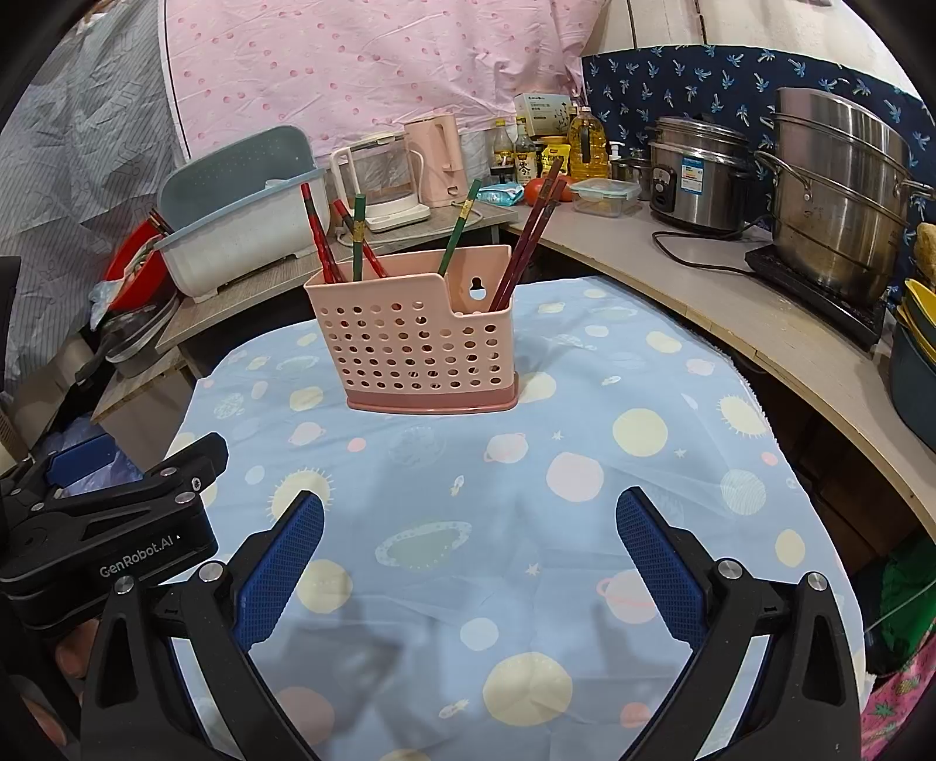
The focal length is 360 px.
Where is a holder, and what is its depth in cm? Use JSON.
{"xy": [414, 342], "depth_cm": 31.5}
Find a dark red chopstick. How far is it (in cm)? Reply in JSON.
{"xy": [339, 204], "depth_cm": 30.6}
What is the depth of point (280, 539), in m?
0.071
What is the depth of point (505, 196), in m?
0.849
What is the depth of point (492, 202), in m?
0.876
